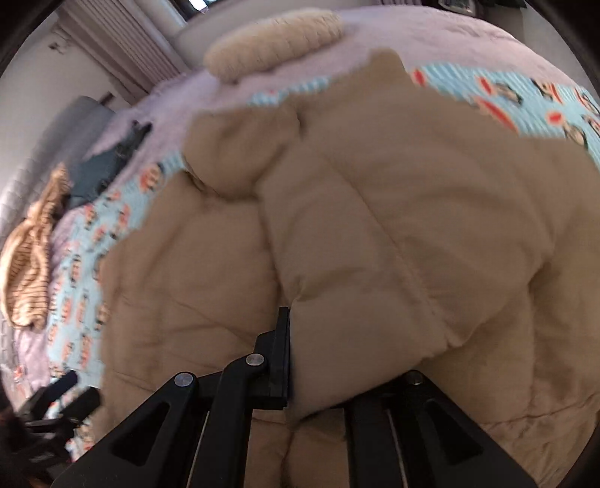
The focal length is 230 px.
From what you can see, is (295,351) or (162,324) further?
(162,324)

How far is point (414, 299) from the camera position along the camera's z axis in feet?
0.254

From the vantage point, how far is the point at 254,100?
312 millimetres

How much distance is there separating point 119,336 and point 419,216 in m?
0.288

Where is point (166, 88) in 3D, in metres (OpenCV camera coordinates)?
(-0.710, -0.936, 0.882)

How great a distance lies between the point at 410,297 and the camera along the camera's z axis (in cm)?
7.8

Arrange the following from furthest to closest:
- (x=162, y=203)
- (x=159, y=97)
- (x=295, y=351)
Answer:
(x=159, y=97), (x=162, y=203), (x=295, y=351)

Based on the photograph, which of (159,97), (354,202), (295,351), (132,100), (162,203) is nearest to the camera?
(295,351)

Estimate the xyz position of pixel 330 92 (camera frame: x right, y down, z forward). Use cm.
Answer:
(2.9, -13.1, 15.0)

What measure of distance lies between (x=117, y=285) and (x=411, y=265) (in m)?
0.293

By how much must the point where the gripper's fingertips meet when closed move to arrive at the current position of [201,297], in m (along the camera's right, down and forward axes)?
(-0.063, -0.009, 0.016)

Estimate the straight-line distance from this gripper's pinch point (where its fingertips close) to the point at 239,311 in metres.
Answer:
0.034

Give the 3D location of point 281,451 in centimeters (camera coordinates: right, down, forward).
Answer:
(-0.7, 11.3, 9.9)

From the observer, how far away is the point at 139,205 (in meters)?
0.334

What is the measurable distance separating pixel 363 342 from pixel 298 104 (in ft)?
0.597

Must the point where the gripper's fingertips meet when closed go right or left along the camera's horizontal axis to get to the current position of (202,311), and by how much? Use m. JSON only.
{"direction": "left", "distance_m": 0.061}

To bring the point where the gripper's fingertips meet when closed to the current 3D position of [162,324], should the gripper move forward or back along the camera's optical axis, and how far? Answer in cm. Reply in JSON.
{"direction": "forward", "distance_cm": 2.5}

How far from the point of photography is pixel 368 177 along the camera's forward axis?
0.357ft

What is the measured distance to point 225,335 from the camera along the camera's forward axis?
0.418 ft

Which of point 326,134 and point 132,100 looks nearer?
point 326,134

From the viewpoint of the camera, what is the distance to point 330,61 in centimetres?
30.8

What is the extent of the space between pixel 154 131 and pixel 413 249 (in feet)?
2.592

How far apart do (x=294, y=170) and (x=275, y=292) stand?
77 millimetres

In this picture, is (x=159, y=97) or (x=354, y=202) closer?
(x=354, y=202)

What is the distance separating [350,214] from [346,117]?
0.250ft

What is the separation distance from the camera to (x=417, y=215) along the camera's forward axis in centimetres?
9.0

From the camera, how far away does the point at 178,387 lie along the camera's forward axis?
6.3 cm
